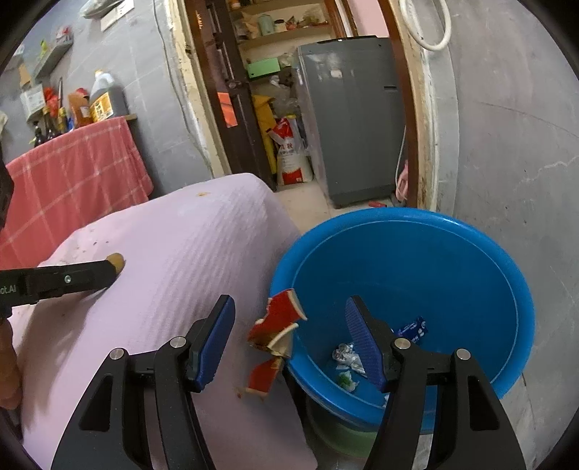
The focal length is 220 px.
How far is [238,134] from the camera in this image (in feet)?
4.387

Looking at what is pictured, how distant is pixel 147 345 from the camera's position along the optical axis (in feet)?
0.255

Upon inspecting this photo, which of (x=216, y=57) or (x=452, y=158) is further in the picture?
(x=216, y=57)

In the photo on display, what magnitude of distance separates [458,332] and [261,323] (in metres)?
0.298

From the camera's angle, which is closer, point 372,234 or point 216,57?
point 372,234

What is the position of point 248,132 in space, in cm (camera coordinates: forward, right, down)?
(132.1, -25.2, -71.2)

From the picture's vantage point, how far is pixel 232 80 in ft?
3.670

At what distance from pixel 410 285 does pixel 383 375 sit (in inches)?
11.78

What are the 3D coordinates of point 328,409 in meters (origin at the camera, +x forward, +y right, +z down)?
(0.108, 0.026, 0.105)

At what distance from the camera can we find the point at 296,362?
0.436ft

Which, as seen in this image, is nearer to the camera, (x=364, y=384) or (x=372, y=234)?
(x=372, y=234)

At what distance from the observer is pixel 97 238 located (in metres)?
0.250

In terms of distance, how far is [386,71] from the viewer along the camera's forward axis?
28.68 inches

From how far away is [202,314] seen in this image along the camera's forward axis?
4.45 inches

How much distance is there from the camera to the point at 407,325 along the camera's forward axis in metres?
0.340

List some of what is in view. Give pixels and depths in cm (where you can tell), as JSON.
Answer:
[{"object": "red checked cloth", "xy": [72, 173]}, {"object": "small blue wrapper", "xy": [413, 329], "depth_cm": 32.1}, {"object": "grey washing machine", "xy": [356, 119], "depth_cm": 87.7}]

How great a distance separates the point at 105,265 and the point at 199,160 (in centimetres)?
63.6

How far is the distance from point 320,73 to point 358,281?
2.968 feet
